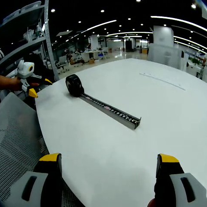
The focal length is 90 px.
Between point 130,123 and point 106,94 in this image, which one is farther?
point 106,94

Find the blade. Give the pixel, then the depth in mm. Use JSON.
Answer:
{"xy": [111, 112], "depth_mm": 242}

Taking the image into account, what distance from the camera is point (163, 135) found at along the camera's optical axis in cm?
16.4

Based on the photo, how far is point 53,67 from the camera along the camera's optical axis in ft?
3.198

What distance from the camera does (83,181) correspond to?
114 millimetres

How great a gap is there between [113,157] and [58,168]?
0.352 feet

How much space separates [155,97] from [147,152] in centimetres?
19.9

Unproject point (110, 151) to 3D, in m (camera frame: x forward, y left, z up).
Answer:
(0.159, -0.012, -0.093)

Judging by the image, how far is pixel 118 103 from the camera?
0.274m

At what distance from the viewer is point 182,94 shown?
0.269m

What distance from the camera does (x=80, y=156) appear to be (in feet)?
0.512

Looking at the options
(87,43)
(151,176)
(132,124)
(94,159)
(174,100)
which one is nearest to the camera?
(151,176)

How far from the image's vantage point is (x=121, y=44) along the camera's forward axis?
5213 millimetres

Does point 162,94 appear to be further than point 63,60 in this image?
No

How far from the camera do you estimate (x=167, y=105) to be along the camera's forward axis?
23.6cm

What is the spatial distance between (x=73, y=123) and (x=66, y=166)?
115mm

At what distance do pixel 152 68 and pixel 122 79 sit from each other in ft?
0.985

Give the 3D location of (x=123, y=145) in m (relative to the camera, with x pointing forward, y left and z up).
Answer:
(0.165, -0.038, -0.084)
